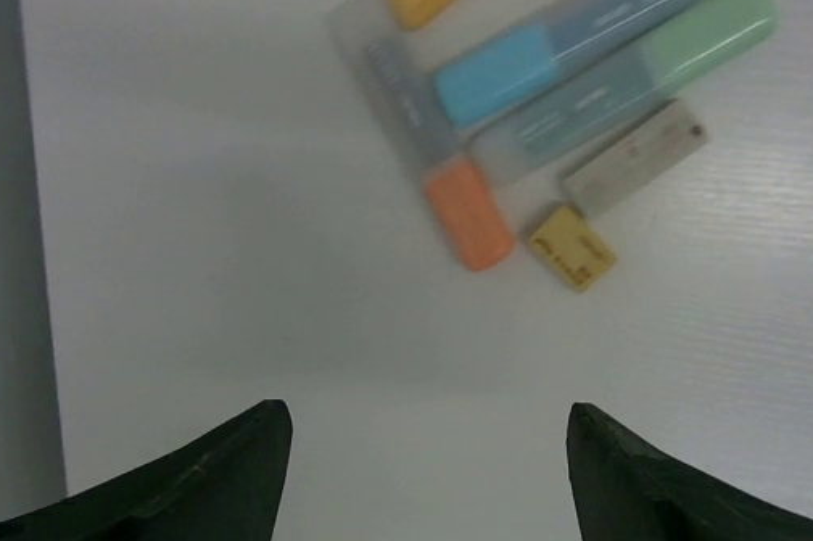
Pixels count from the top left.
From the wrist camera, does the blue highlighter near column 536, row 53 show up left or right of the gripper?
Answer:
right
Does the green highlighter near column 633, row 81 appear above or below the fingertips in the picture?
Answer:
above
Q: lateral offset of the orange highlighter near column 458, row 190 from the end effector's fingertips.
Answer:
right: 0.4 in
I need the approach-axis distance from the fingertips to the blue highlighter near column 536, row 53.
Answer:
approximately 5.9 in
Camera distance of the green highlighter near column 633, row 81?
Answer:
approximately 9.1 in
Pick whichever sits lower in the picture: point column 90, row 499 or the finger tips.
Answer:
point column 90, row 499
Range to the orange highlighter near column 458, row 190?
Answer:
approximately 9.9 in
